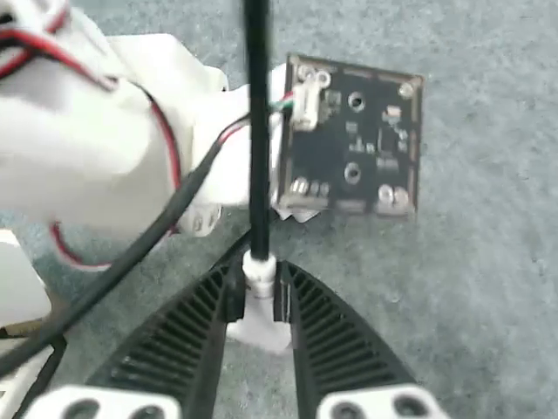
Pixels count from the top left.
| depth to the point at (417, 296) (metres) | 0.238 |
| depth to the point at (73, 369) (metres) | 0.213 |
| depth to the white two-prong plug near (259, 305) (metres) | 0.129 |
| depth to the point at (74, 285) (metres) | 0.219 |
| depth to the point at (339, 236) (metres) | 0.242 |
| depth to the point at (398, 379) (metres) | 0.084 |
